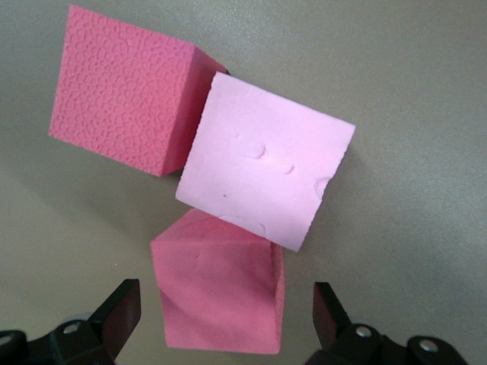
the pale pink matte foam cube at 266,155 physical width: 6.0 cm
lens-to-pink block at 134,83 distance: 12.9 cm
